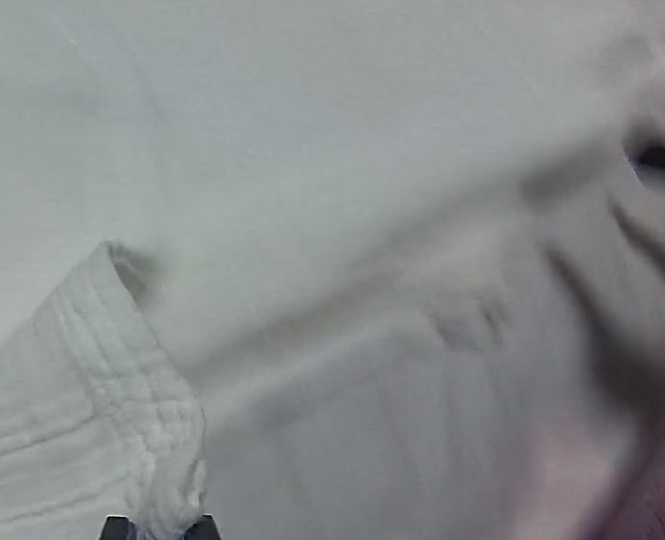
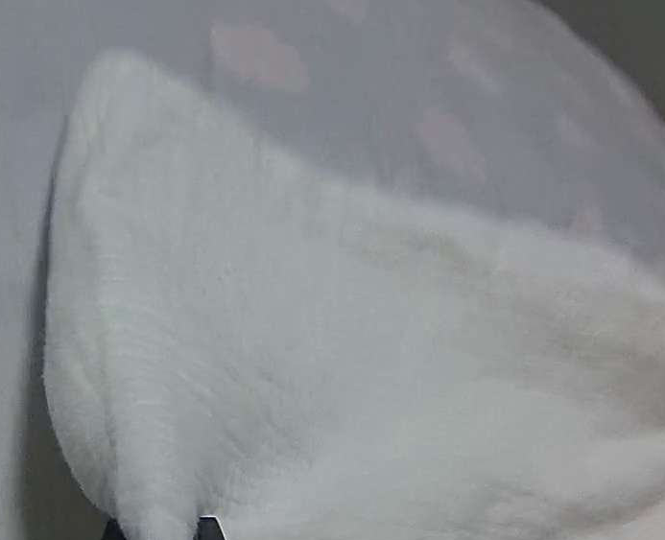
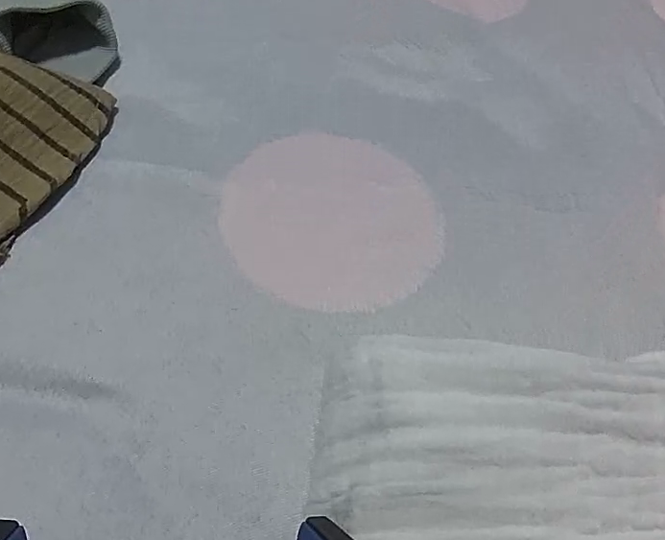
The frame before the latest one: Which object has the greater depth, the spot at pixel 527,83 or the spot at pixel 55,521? The spot at pixel 527,83
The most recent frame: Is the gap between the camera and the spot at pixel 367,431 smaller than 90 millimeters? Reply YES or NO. NO
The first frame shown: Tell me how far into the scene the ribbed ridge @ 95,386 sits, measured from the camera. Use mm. 163 millimeters
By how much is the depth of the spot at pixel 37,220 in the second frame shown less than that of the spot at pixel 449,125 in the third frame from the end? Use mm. 64 millimeters
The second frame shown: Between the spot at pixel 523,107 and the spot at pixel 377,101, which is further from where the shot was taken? The spot at pixel 523,107
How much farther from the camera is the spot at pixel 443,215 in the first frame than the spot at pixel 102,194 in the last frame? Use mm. 65 millimeters
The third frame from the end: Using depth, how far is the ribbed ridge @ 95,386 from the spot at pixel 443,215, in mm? 169 millimeters
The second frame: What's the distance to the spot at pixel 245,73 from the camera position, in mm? 411 millimeters
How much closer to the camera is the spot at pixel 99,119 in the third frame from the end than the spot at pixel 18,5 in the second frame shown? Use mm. 107 millimeters
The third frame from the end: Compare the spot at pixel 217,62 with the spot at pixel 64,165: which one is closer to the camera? The spot at pixel 64,165
